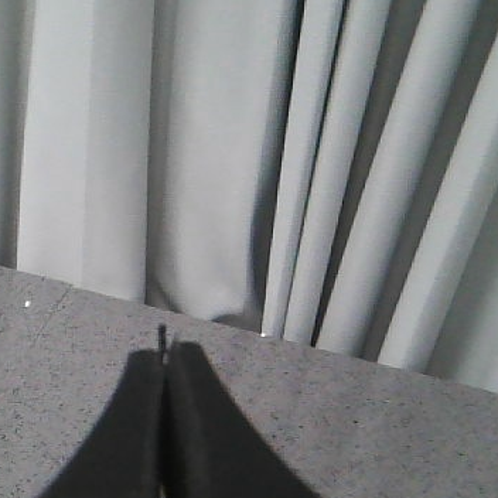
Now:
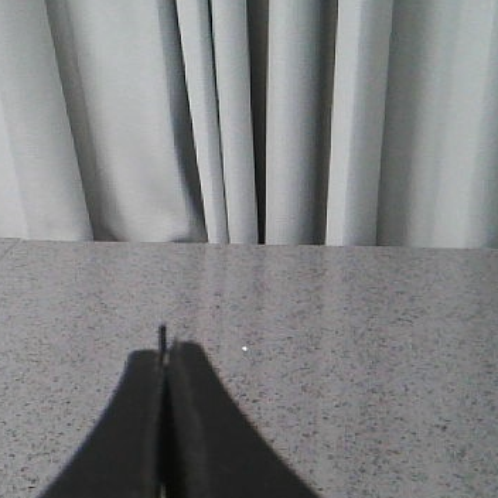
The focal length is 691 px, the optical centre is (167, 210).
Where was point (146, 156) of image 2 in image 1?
[218, 228]
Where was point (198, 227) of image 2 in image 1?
[255, 313]
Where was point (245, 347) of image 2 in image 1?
out of view
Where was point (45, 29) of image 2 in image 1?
[148, 85]
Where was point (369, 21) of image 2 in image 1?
[491, 159]
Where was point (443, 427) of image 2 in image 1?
out of view
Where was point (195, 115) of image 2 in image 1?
[282, 205]
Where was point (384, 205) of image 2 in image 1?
[449, 331]
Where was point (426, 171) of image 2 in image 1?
out of view
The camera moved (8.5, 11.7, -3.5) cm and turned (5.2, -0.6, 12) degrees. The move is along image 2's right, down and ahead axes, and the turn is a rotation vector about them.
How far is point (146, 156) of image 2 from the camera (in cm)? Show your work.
In image 1: (218, 228)
Lens distortion: small
Without the rotation = (218, 228) rotated by (-5.2, 0.6, -12) degrees = (235, 279)
Shift in y = 279 - 156 = 123 px
Pixels from centre = 279 - 210 = 69 px
Depth = (focal length · move down - pixels from centre · move ahead) / shift = (691 · 11.7 - 69 · (-3.5)) / 123 = (8084.7 - (-241.5)) / 123 = 8326.2 / 123 = 67.7 cm
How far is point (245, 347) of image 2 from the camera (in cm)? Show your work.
In image 1: out of view, so can't triangulate
Depth by eye ≈ 47.7 cm
